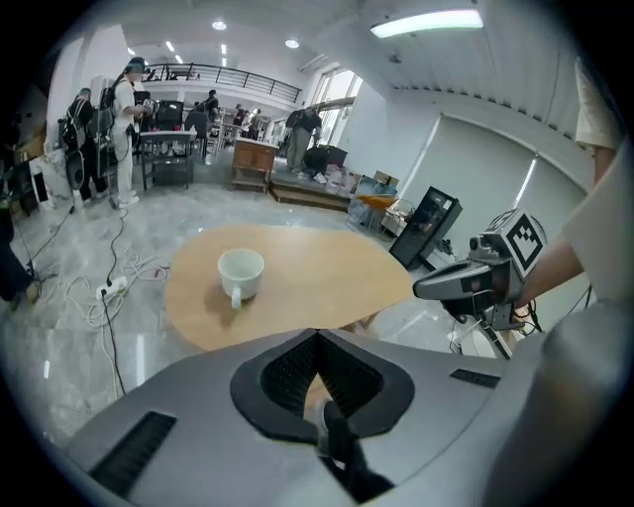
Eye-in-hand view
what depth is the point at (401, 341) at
Approximately 3.1 feet.
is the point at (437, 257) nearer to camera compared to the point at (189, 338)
Nope.
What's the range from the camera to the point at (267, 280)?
Approximately 1.4 feet.
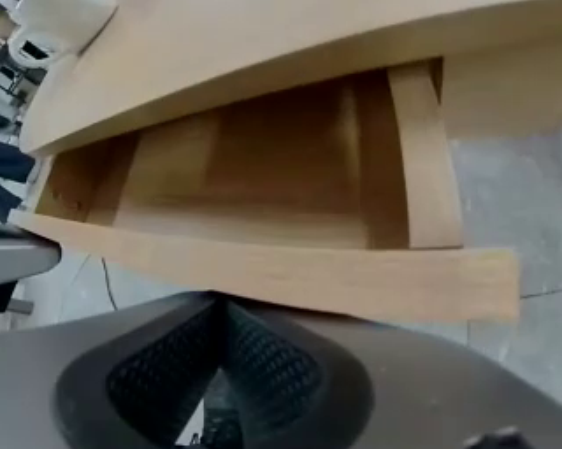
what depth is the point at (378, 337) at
Approximately 0.3 feet.
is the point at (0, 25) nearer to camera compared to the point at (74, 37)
Nope.
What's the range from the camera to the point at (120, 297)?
Approximately 2.5 feet.
